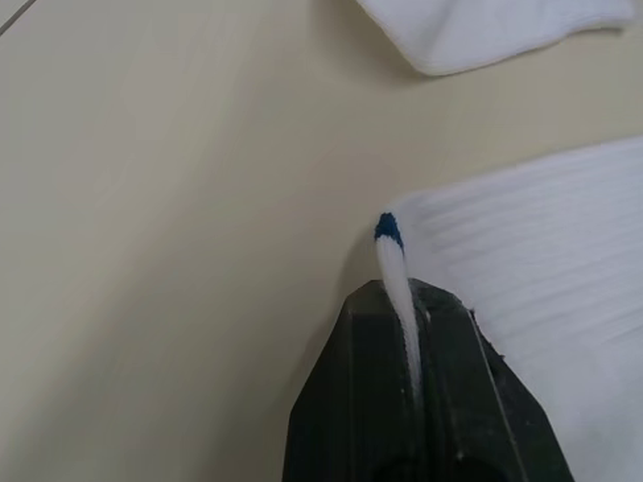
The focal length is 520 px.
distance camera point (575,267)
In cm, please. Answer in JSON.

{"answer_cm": 10.1}

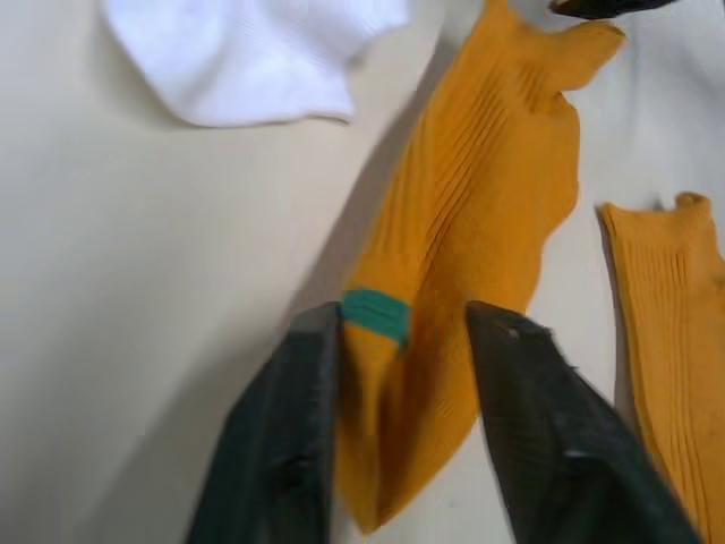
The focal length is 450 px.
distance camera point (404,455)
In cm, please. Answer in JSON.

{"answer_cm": 9.5}

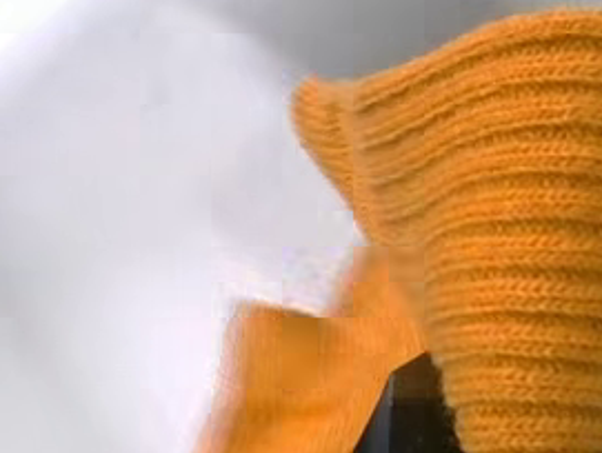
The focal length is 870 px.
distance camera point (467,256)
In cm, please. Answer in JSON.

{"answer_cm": 6.7}

